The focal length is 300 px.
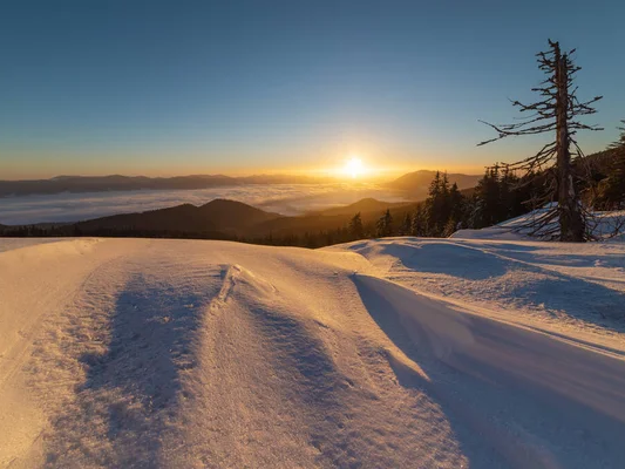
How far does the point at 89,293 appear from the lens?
4838mm

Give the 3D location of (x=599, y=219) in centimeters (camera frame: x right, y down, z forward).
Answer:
(886, -44, 928)

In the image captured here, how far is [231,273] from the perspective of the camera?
539 centimetres

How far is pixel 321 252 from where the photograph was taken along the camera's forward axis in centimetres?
879

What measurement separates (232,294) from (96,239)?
666cm

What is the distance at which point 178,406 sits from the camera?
269 centimetres

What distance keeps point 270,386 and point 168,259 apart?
464 cm

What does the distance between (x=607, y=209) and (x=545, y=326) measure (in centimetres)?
1238

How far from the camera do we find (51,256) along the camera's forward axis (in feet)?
21.1

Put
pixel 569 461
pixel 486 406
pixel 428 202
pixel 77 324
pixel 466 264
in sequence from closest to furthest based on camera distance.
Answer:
pixel 569 461 → pixel 486 406 → pixel 77 324 → pixel 466 264 → pixel 428 202

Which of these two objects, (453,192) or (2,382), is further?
(453,192)

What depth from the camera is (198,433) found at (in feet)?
8.04

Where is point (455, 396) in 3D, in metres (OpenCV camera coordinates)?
(1.41, 1.61, 2.95)

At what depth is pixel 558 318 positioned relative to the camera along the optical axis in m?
3.78

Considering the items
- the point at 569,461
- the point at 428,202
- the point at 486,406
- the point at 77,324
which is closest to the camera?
the point at 569,461

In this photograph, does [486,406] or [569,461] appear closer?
[569,461]

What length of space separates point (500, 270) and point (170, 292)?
5672 mm

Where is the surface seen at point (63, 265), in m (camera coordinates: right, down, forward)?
(-5.11, 0.65, 6.04)

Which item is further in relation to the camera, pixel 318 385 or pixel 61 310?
pixel 61 310

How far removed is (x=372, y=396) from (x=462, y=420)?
2.65 feet

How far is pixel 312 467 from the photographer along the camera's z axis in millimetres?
2257

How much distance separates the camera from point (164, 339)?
3.59m

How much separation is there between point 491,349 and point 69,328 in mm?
5294
